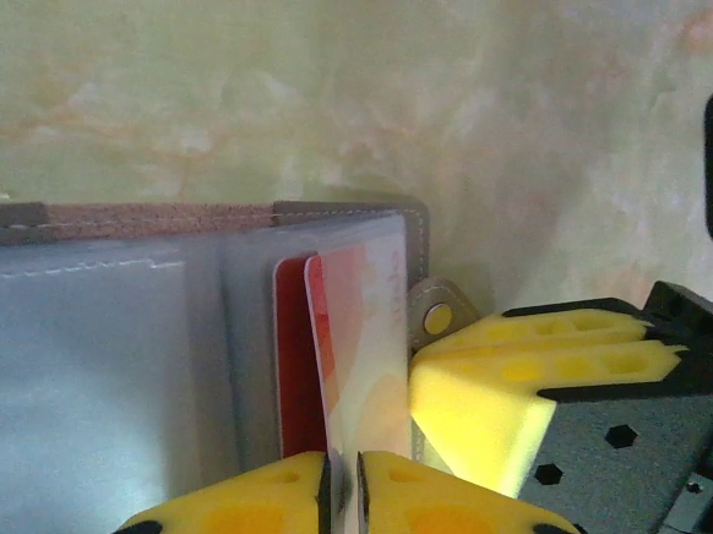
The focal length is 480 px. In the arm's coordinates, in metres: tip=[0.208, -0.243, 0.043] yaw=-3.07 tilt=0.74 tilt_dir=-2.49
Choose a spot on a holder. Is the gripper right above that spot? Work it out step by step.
Holder: pixel (72, 369)
Going straight down, the gripper lands at: (332, 436)
Gap right in the picture ≈ -0.045 m
Gap up in the picture ≈ 0.017 m
Picture right, in the arm's axes = (cos(yaw), sin(yaw)) = (cos(-3.07), sin(-3.07)) = (-0.997, -0.072)
Picture up, in the arm's axes = (-sin(yaw), cos(yaw)) = (0.072, -0.997)
Move = gap right × picture right + gap up × picture up = -0.045 × (-0.997, -0.072) + 0.017 × (0.072, -0.997) = (0.046, -0.014) m
Goal = tip + move = (0.208, -0.243) + (0.046, -0.014) = (0.254, -0.257) m
Length of the move = √(0.046² + (-0.014)²) = 0.048 m
Lined up (within 0.02 m)? 0.048 ≥ 0.02, so no
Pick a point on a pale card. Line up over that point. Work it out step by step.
Pale card: pixel (366, 331)
Going straight down, the gripper lands at: (332, 436)
Gap right in the picture ≈ 0.013 m
Gap up in the picture ≈ 0.019 m
Picture right, in the arm's axes = (cos(yaw), sin(yaw)) = (cos(-3.07), sin(-3.07)) = (-0.997, -0.072)
Picture up, in the arm's axes = (-sin(yaw), cos(yaw)) = (0.072, -0.997)
Move = gap right × picture right + gap up × picture up = 0.013 × (-0.997, -0.072) + 0.019 × (0.072, -0.997) = (-0.012, -0.020) m
Goal = tip + move = (0.208, -0.243) + (-0.012, -0.020) = (0.196, -0.263) m
Length of the move = √((-0.012)² + (-0.020)²) = 0.023 m
Lined up to begin with (within 0.02 m)? 0.023 ≥ 0.02, so no
